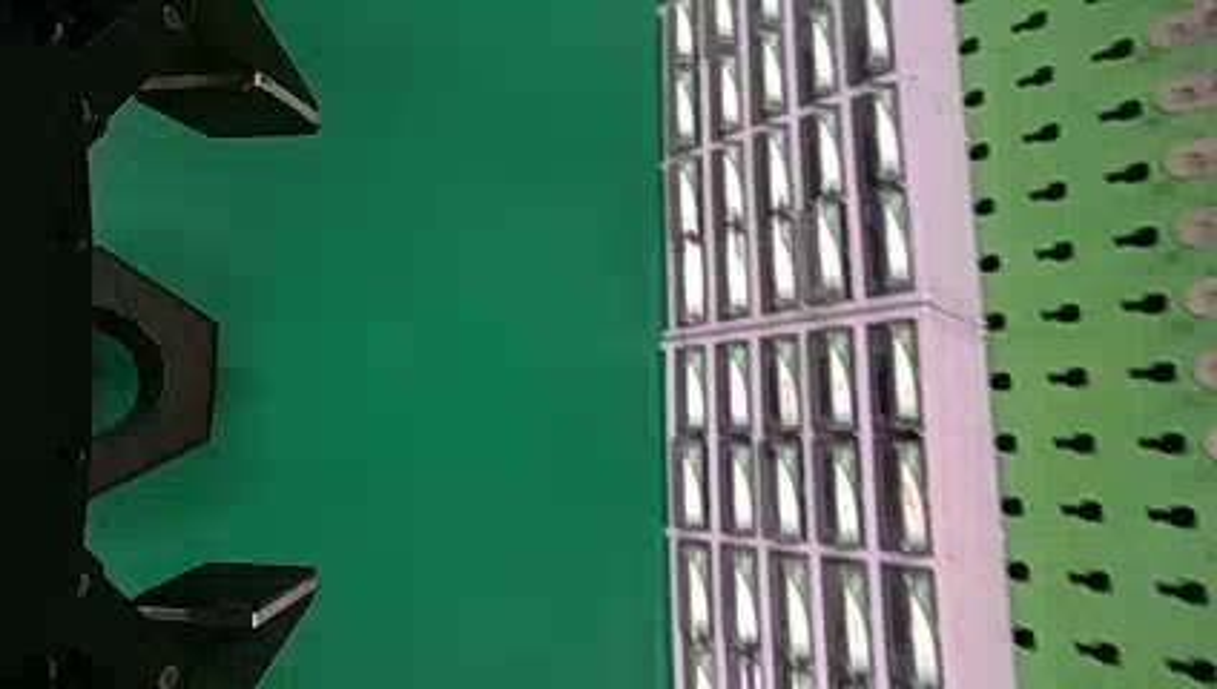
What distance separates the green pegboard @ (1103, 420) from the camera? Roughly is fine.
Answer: Depth: 18 inches.
